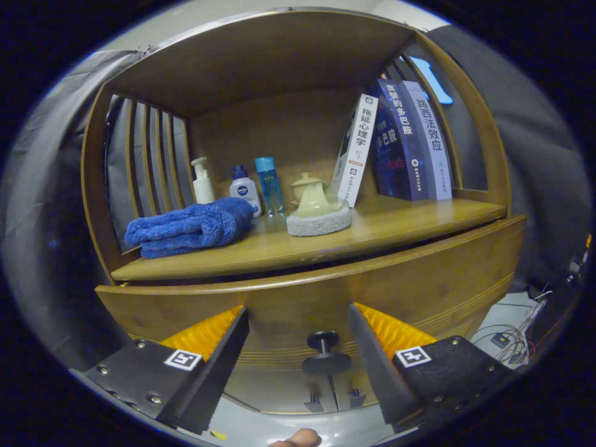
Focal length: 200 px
From where the camera sits, does the blue bottle at (269,185) lie nearer than the folded blue towel at (188,228)? (yes/no)

no

Report the point-to-point distance between the folded blue towel at (188,228) and the pale teapot at (313,198).

about 6.1 inches

Which of these two is further from the camera: the countertop at (395,226), the white pump bottle at (202,180)?

the white pump bottle

What depth would a depth sensor at the camera report for the pale teapot at (313,198)?

about 8.9 inches

What's the z-distance of the blue cap at (239,172) from the camera?

about 17.2 inches

